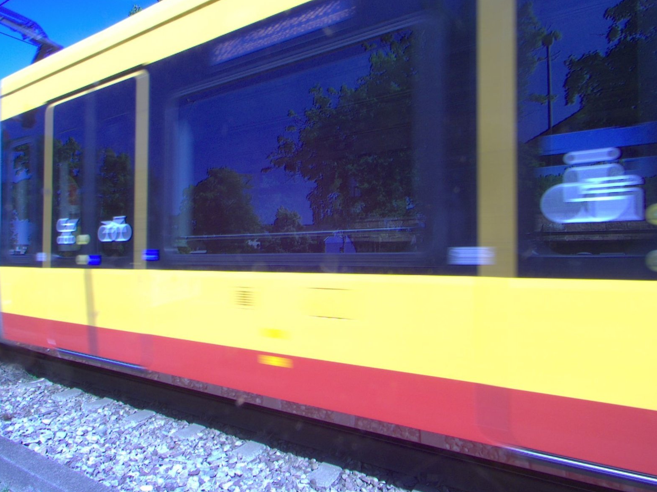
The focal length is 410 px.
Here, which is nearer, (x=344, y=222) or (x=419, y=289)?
(x=419, y=289)

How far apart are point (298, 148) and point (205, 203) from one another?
429 centimetres

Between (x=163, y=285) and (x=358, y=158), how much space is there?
1.79 metres

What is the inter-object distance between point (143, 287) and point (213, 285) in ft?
2.53

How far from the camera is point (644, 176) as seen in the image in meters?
1.76

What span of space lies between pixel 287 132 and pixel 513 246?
1409 mm

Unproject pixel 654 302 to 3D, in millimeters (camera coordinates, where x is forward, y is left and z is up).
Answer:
(1714, -1279, -217)

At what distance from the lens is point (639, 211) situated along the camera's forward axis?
174 centimetres

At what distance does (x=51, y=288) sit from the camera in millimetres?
3881

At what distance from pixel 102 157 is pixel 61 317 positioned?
1551 millimetres

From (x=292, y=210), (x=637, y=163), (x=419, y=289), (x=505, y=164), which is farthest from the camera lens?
(x=292, y=210)

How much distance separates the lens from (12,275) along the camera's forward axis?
429cm

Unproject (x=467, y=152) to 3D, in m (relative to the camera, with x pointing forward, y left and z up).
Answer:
(2.08, -0.68, 0.44)

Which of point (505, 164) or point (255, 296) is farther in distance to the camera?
point (255, 296)

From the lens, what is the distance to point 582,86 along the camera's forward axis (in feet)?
6.19

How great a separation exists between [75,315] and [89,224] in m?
0.85

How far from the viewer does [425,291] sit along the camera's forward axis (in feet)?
7.01

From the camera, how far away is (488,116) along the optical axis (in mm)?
2000

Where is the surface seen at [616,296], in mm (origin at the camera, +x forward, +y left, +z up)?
(1790, -1186, -202)

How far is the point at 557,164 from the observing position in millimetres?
4138

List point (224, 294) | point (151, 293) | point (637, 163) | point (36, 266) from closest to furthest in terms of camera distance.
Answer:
point (637, 163), point (224, 294), point (151, 293), point (36, 266)

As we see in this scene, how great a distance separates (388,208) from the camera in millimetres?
4667
